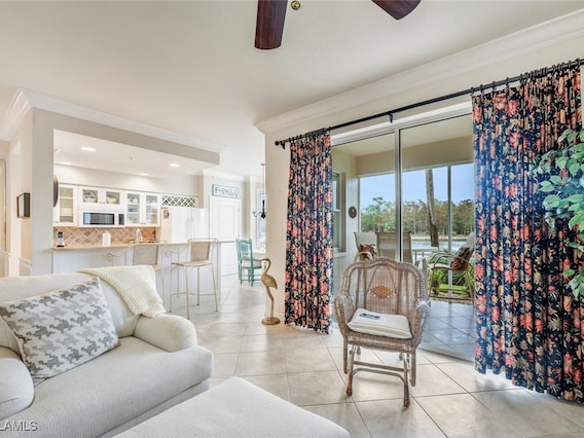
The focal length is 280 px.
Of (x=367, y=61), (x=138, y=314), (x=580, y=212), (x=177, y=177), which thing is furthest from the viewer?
(x=177, y=177)

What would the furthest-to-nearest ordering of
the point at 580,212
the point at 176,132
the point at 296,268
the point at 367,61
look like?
the point at 176,132 > the point at 296,268 > the point at 367,61 > the point at 580,212

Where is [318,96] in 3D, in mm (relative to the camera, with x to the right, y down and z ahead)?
(308, -1429, 3266)

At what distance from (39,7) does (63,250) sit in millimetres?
2554

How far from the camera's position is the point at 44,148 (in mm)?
3302

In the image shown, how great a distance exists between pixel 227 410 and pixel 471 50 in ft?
10.2

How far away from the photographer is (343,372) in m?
2.45

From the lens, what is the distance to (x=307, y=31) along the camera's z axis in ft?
7.15

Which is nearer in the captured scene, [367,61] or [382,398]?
[382,398]

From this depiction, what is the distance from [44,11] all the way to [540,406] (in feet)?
14.6

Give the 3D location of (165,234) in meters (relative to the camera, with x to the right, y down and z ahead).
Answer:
(-2.87, 0.36, 6.39)

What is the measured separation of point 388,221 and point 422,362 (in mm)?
1447

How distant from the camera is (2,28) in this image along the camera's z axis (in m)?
2.16

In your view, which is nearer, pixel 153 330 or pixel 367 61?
pixel 153 330

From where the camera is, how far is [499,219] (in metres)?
2.23

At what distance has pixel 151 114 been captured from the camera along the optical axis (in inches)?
149

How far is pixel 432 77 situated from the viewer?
2657mm

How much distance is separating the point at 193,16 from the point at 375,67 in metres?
1.64

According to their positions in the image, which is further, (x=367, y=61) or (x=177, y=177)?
(x=177, y=177)

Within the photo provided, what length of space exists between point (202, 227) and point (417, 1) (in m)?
6.42

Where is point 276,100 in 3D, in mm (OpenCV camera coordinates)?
(-187, -1414, 3350)

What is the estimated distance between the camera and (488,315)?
2.28m

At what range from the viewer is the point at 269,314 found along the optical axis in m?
4.00
